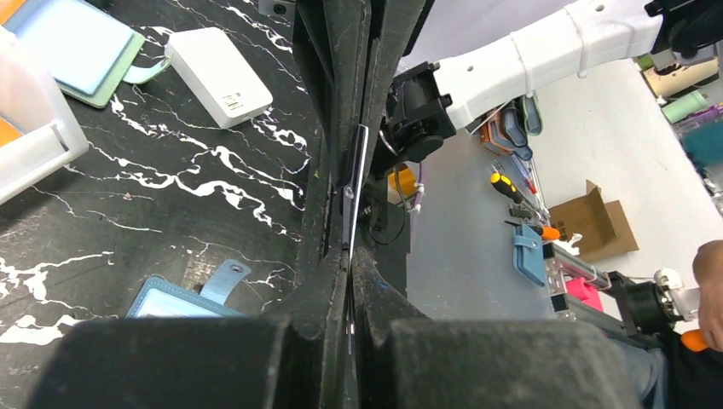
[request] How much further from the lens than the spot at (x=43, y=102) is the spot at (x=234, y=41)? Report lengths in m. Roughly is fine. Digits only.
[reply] 0.21
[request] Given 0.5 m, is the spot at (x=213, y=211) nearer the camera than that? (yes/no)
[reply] yes
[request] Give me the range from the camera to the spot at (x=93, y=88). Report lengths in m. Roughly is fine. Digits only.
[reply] 0.31
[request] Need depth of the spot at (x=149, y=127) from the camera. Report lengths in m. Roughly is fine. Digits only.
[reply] 0.34
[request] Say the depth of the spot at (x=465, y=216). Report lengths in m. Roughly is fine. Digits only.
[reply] 0.62
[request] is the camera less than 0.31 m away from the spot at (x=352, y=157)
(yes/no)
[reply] yes
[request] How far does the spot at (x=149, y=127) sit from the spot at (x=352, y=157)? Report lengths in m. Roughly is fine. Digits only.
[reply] 0.28
